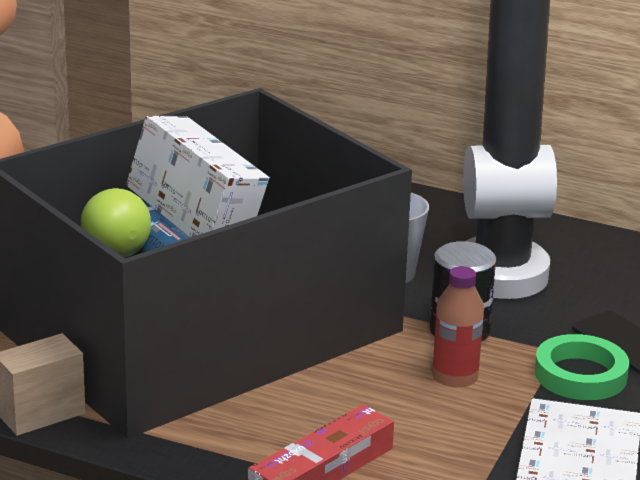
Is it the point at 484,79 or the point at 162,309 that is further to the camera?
the point at 484,79

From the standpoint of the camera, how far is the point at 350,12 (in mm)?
2442

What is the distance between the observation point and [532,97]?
2.13 m

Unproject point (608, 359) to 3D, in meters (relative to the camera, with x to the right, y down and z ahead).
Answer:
(0.344, 0.142, 2.071)

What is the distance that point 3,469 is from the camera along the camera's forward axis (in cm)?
293.2

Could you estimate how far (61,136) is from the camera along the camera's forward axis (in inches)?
149.61

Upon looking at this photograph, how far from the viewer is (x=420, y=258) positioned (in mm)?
2311

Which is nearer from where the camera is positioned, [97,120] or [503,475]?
[503,475]

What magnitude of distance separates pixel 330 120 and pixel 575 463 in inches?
32.71

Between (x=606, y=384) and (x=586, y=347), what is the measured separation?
0.09 meters

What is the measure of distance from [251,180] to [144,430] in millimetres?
308

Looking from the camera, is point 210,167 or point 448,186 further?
point 448,186

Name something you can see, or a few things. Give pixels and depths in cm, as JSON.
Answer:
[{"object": "box", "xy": [193, 176], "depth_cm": 200.2}, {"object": "block", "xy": [41, 384], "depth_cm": 190.9}]

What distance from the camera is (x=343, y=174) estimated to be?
213.7 cm

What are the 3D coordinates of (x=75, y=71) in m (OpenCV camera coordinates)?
(-0.632, -0.436, 4.492)

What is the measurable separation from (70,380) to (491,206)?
1.905 ft

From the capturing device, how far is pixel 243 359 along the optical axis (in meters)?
1.98

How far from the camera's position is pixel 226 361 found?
1.97 meters
